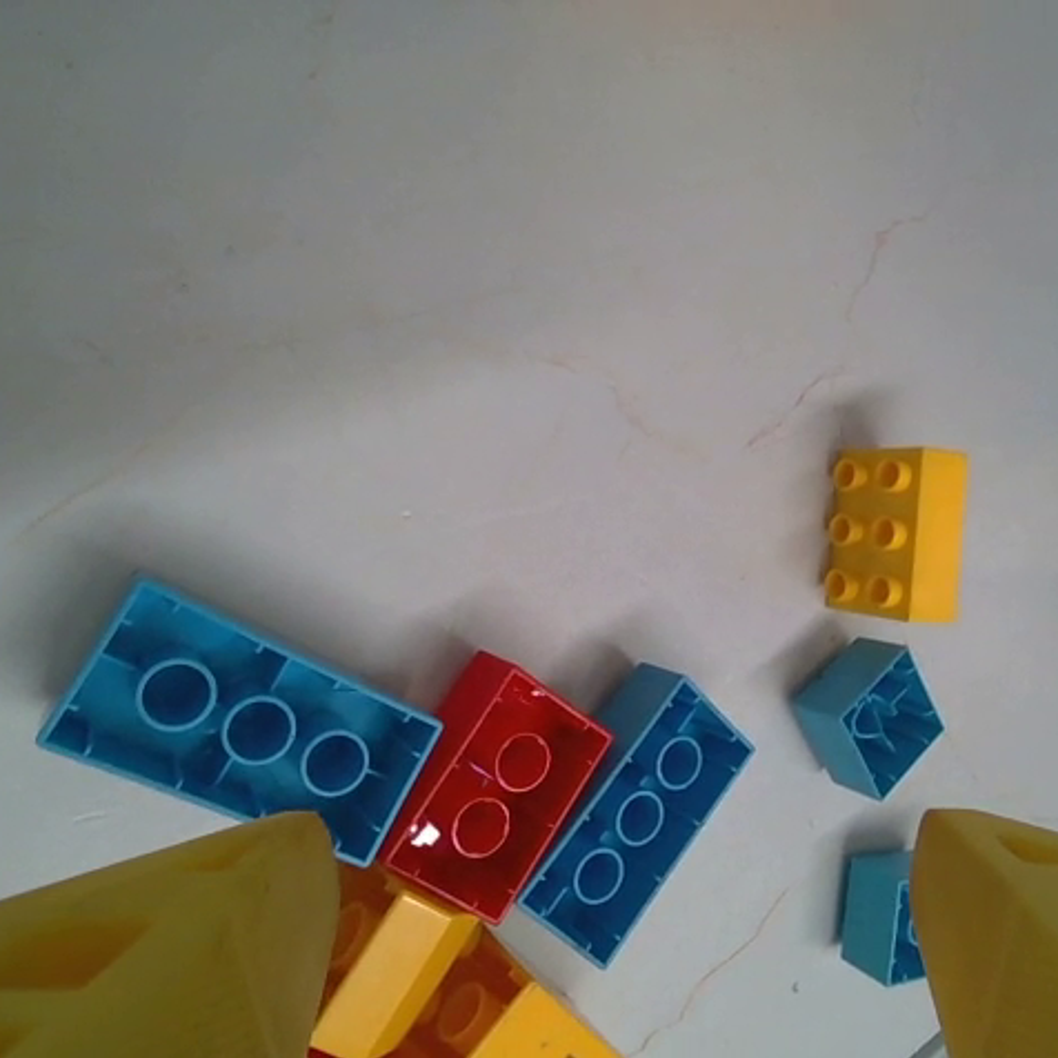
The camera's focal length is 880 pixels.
With respect to the picture, does the yellow brick at <894, 530> head down or up to reach the loose red brick at <498, 781>?
A. up
B. down
B. down
With respect to the picture, does the long blue brick at <241, 725> head down or up to reach the yellow brick at <894, 530>?
A. down
B. up
B. up
If the robot picked up the long blue brick at <241, 725> and set it down at the yellow brick at <894, 530>, would the object move farther from the camera or closer to the camera?
A. closer
B. farther
B. farther
Versus the long blue brick at <241, 725>, is the yellow brick at <894, 530> further right or further left in the image?
A. right
B. left
A. right
Toward the yellow brick at <894, 530>: must the loose red brick at <498, 781> shift left or right in the frame?
A. left
B. right
B. right
